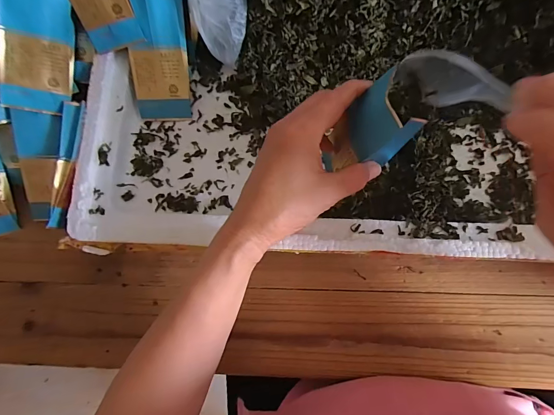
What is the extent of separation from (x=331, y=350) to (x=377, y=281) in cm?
8.2

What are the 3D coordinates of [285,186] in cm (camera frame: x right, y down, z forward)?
(0.7, -1.4, 23.4)

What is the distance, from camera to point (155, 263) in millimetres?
366

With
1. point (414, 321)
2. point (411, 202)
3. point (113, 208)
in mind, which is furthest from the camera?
point (113, 208)

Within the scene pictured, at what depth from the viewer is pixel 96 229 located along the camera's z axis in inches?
13.27

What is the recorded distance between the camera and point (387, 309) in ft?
1.044

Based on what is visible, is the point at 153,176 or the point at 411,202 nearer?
the point at 411,202

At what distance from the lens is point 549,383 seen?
28.4 cm

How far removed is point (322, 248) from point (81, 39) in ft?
1.076

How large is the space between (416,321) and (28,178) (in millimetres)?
429

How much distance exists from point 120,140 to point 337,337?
0.977 ft

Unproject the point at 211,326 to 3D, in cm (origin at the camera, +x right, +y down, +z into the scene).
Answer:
(-4.8, 9.0, 25.5)

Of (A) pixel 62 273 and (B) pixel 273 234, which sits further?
(A) pixel 62 273

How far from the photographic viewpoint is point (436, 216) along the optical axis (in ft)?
0.924

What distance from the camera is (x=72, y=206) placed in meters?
0.340

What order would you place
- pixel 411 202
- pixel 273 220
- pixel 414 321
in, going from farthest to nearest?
pixel 414 321
pixel 411 202
pixel 273 220

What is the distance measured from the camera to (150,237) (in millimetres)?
336

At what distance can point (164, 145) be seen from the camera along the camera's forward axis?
36.9 cm

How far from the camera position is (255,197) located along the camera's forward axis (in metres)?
0.235

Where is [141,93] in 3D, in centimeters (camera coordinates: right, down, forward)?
(-13.8, -11.9, 37.1)

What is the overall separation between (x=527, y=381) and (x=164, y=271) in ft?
1.236

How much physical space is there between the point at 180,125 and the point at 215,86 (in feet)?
0.185
